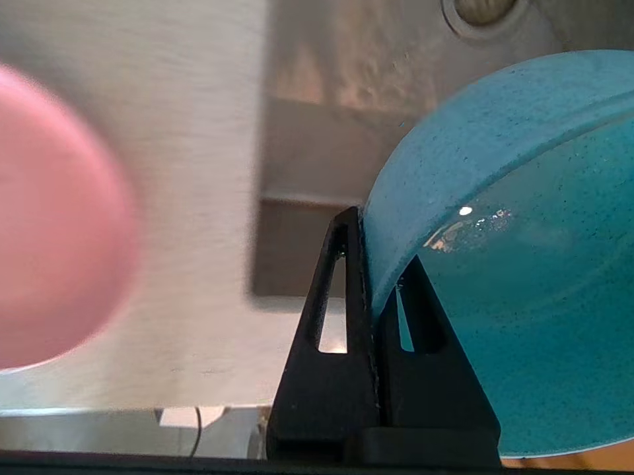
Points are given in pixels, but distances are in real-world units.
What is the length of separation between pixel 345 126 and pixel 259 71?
0.857 ft

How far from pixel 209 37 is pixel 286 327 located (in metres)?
0.217

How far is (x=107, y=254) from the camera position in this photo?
0.901 feet

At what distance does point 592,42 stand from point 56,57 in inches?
22.90

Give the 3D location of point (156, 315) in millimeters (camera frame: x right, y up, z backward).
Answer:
(-121, -59, -318)

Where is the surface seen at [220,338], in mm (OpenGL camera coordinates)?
(-77, -81, -340)

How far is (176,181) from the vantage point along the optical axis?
0.281 meters

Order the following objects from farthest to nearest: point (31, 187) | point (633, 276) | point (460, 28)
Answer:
point (460, 28) → point (31, 187) → point (633, 276)

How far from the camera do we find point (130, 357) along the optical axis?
32.8 cm

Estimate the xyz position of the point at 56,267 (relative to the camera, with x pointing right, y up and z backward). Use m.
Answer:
(-0.167, -0.019, -0.272)

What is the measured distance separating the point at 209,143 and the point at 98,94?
0.068 m

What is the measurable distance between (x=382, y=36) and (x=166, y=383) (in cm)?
41.8

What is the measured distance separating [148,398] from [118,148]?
0.663 feet

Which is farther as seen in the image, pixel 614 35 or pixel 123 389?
pixel 614 35

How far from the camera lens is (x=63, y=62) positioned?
238 mm

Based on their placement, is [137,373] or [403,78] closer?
[137,373]

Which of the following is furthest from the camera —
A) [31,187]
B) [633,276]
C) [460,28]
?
[460,28]

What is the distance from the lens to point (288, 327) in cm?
34.7

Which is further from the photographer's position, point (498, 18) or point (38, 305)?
point (498, 18)

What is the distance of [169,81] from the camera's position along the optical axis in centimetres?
25.3

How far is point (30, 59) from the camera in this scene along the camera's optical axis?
0.770 ft

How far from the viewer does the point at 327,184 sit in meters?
0.537

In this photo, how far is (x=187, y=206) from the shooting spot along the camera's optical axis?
29.1 centimetres
